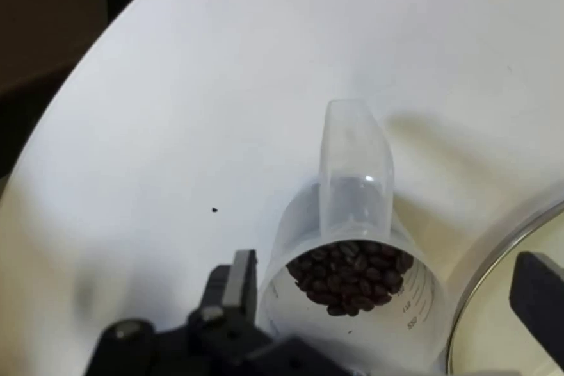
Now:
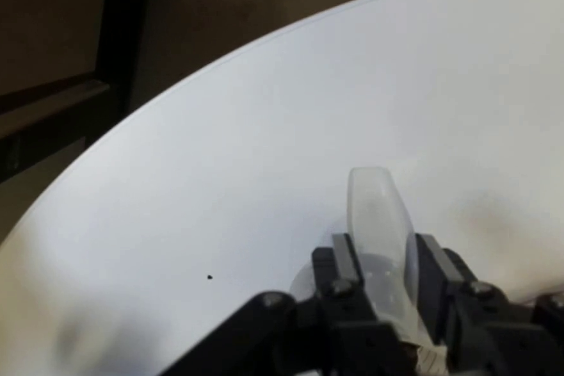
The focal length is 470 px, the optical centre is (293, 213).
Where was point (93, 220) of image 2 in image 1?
[83, 162]
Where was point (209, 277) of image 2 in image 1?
[214, 209]
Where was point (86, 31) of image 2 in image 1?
[92, 11]
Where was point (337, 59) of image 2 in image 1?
out of view
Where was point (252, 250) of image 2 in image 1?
[253, 173]
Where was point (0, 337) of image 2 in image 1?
[19, 298]
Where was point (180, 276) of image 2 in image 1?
[182, 212]
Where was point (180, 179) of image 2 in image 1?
[164, 104]
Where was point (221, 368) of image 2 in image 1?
on the gripper
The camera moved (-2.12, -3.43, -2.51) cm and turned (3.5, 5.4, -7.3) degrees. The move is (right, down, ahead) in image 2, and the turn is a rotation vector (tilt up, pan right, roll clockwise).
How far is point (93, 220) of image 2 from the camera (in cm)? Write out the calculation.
In image 1: (83, 162)
Lens distortion: small
Without the rotation = (83, 162) rotated by (-3.5, -5.4, 7.3) degrees = (36, 159)
Parallax in y = 159 − 220 = -61 px
Pixels from centre = 159 − 213 = -54 px
Depth = (focal length × move down − pixels from centre × move ahead) / parallax = (470 × (-3.43) − (-54) × (-2.51)) / (-61) = (-1612.1 − 135.54) / (-61) = -1747.64 / (-61) = 28.6 cm
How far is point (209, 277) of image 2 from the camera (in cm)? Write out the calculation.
In image 1: (214, 209)
Lens distortion: small
Without the rotation = (214, 209) rotated by (-3.5, -5.4, 7.3) degrees = (167, 225)
Parallax in y = 225 − 277 = -52 px
Pixels from centre = 225 − 213 = 12 px
Depth = (focal length × move down − pixels from centre × move ahead) / parallax = (470 × (-3.43) − 12 × (-2.51)) / (-52) = (-1612.1 − (-30.12)) / (-52) = -1581.98 / (-52) = 30.4 cm
